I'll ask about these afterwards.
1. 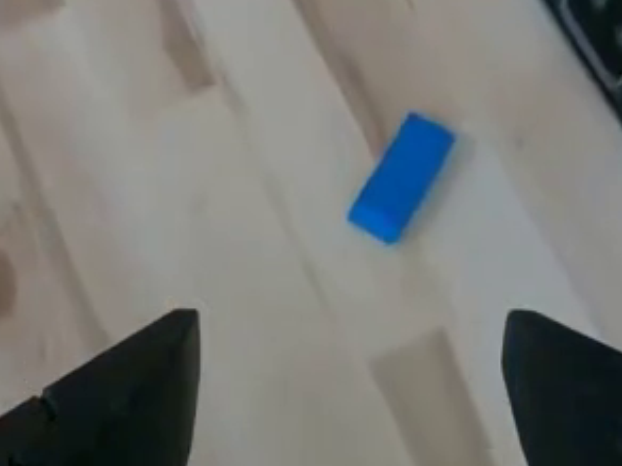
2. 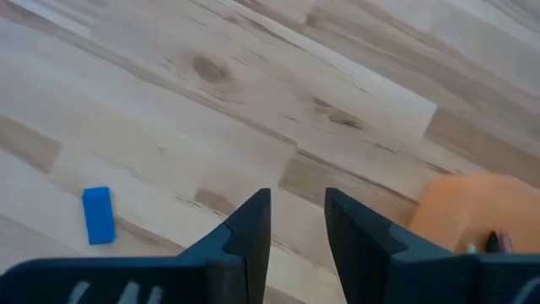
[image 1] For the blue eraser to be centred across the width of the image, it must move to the left.
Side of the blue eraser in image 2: left.
